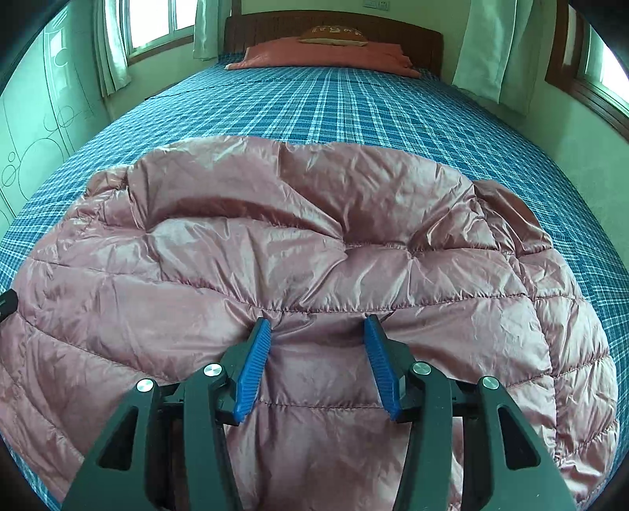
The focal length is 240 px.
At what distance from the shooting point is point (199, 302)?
121 millimetres

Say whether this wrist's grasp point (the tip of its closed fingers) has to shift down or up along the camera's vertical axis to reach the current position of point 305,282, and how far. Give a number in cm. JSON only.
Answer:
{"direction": "up", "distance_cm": 2.6}

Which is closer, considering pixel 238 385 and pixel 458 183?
pixel 238 385

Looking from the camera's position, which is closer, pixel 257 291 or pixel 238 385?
pixel 238 385

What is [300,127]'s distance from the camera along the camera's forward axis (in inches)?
13.56

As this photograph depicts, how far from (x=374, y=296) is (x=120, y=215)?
221 millimetres

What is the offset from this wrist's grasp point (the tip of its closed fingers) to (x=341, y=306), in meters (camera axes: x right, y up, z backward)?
(0.012, 0.014, -0.001)

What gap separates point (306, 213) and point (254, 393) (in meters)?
0.119

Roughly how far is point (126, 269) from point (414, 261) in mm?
198

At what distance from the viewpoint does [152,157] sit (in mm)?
176

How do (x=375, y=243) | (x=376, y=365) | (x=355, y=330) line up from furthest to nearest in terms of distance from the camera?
(x=375, y=243) → (x=355, y=330) → (x=376, y=365)

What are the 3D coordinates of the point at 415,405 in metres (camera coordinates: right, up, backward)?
(0.031, -0.044, -0.062)

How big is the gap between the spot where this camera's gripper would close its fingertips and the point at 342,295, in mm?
23

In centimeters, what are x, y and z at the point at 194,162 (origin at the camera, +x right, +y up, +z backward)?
(-10.4, 8.5, -17.2)

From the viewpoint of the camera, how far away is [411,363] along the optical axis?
0.260 ft

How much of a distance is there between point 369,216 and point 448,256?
0.063 m

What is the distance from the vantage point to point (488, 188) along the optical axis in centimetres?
18.5

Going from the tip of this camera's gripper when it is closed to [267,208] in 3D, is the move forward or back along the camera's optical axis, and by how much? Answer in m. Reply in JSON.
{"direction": "forward", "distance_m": 0.033}

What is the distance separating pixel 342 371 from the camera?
110 mm

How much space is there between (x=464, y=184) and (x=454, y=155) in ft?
0.636

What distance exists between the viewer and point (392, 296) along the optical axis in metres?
0.133

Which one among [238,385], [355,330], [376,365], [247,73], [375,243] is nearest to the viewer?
[238,385]

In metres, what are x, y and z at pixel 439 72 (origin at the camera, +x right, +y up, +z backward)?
(0.808, 1.261, -1.063)

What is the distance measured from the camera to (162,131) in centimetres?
36.1

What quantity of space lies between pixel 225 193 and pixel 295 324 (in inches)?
4.22

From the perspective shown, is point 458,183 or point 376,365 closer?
point 376,365

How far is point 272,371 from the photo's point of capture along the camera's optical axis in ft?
0.355
